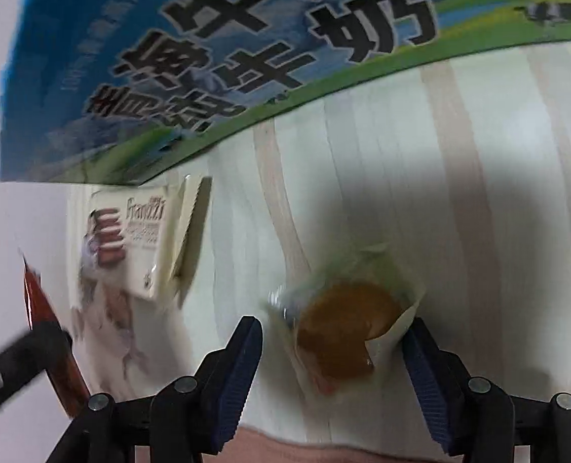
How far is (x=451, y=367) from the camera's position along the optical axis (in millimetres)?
72

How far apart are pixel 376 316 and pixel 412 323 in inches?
0.49

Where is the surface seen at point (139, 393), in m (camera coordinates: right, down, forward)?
(-0.103, 0.107, 0.177)

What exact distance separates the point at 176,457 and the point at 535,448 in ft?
0.278

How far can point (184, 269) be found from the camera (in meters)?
0.155

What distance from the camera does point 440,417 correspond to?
0.205ft

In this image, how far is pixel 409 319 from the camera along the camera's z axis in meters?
0.092

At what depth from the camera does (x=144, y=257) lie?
0.154 metres

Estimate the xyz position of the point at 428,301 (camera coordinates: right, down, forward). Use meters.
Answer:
(0.049, 0.024, 0.099)

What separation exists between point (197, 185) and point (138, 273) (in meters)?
0.060

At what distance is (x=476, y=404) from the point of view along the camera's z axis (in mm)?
57

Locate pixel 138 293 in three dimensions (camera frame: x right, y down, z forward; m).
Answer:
(-0.083, 0.033, 0.160)

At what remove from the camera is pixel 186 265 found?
15.4 cm

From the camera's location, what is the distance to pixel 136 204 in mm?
160

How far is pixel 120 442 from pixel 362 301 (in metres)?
0.085

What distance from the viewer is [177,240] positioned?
0.147 metres

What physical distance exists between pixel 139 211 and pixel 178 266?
38 mm
